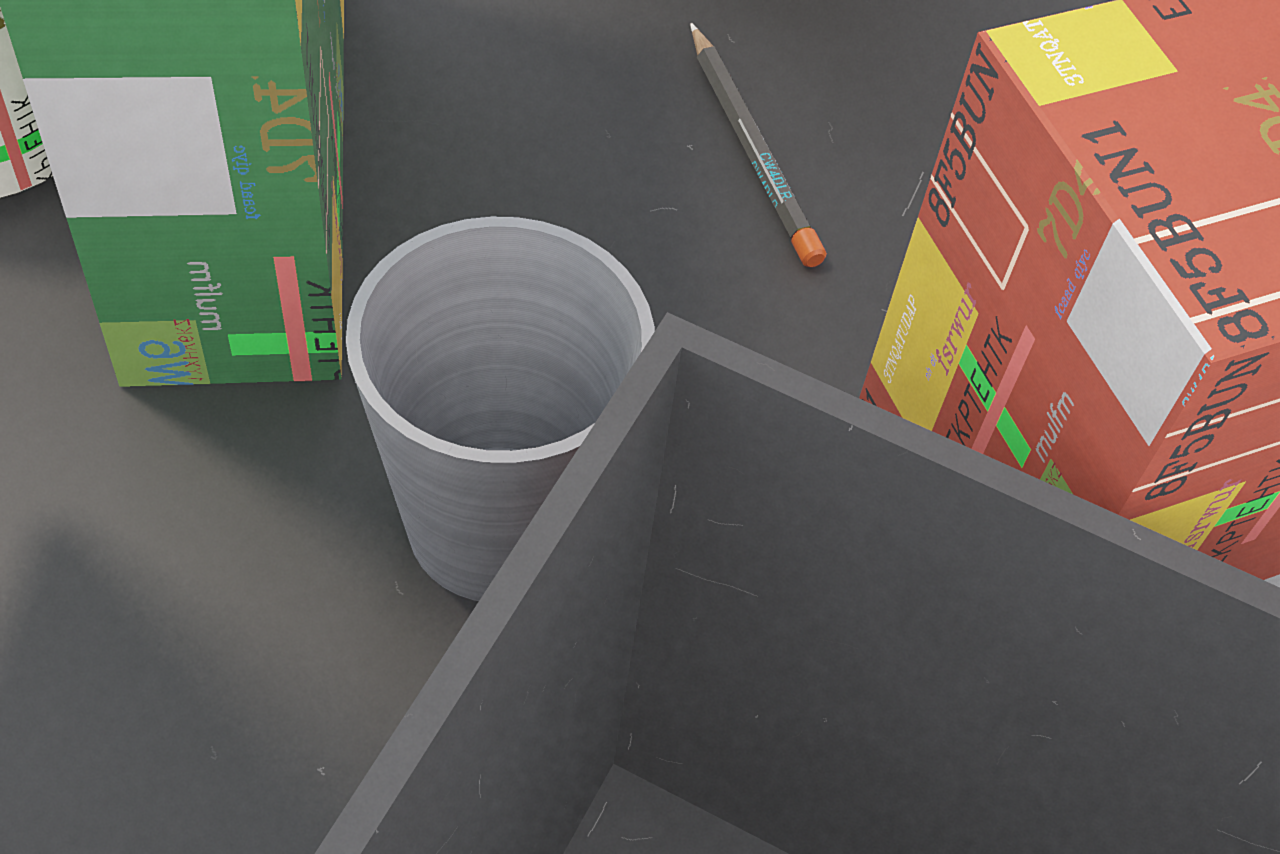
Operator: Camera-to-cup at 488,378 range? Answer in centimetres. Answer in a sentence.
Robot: The camera is 42.4 centimeters from the cup at 488,378.
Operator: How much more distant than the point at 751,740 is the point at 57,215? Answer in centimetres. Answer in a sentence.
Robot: The point at 57,215 sits 13.0 centimeters further back.
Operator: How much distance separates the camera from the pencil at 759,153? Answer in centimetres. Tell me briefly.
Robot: 50.9 centimeters from the camera.
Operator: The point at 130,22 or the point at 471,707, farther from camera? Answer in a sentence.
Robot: The point at 130,22 is more distant.
